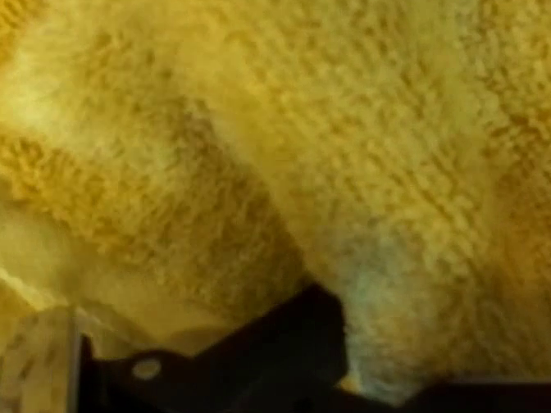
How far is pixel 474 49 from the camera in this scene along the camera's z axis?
10.7 centimetres

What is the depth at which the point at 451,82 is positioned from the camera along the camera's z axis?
0.107 m

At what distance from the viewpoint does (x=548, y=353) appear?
0.411 feet

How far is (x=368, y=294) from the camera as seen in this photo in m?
0.119

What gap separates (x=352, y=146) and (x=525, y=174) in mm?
36

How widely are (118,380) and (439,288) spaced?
2.29 inches

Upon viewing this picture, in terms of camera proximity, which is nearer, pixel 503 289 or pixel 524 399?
pixel 524 399

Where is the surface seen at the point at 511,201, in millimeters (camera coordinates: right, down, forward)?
(47, -1, 115)

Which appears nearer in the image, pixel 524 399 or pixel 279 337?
pixel 524 399

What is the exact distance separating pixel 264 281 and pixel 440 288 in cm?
3.9

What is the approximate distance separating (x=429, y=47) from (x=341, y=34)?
0.64 inches

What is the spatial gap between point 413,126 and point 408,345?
0.143ft

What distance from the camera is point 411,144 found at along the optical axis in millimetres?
107

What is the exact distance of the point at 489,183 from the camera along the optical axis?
0.369 ft

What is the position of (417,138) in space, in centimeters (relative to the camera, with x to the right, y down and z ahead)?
(2.6, -1.2, 10.7)

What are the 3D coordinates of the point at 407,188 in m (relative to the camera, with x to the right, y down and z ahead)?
(0.024, -0.003, 0.109)

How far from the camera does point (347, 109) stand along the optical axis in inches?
4.18

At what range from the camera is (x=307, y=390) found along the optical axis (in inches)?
3.46

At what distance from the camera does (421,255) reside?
11.2cm
